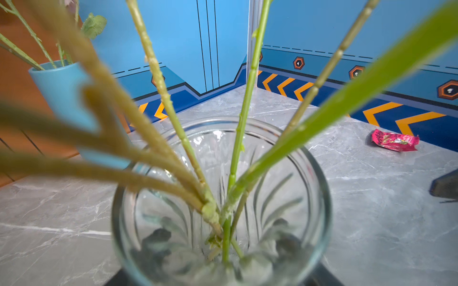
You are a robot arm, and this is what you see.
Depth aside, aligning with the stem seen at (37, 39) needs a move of twelve inches to the left and four inches up.
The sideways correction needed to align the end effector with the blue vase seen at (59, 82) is ten inches to the left.
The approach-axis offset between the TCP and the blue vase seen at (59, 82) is eight inches.
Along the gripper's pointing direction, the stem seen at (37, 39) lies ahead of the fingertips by ten inches.
